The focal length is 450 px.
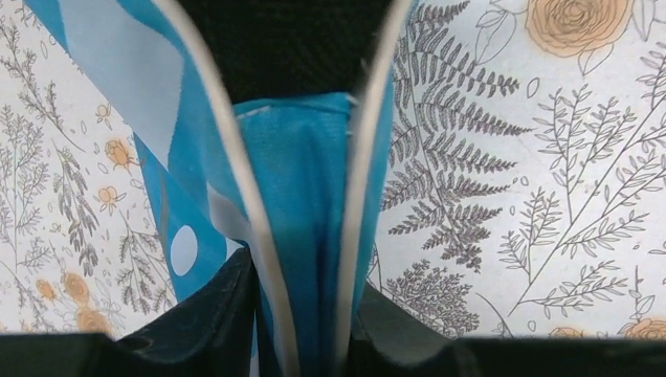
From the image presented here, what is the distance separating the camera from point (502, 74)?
220 millimetres

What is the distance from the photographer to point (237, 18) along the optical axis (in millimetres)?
67

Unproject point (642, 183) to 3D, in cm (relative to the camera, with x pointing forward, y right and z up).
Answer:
(21.9, 14.4, 0.2)

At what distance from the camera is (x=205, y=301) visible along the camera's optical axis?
0.306 ft

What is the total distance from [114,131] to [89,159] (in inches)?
1.40

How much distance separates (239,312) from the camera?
9.1cm

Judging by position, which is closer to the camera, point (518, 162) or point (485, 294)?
point (518, 162)

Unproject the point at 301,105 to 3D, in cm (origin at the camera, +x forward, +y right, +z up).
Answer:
(7.3, -0.5, 1.3)

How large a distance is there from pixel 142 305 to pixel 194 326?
30.3cm

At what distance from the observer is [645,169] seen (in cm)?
21.7

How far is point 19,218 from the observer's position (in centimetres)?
35.5

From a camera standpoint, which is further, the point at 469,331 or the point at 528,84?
the point at 469,331

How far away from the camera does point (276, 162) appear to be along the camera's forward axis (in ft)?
0.245

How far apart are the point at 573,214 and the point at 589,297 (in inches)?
1.93

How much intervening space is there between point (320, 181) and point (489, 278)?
20.7 centimetres

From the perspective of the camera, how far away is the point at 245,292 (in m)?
0.103

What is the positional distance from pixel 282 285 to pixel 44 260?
14.73 inches

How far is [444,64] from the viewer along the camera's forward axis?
0.226 m

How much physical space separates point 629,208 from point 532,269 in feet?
0.178

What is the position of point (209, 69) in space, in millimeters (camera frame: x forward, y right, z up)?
(70, -19, 19)

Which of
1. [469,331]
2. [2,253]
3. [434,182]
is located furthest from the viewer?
[2,253]

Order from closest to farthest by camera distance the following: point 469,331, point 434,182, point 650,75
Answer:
point 650,75, point 434,182, point 469,331

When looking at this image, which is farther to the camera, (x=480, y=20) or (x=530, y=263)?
(x=530, y=263)
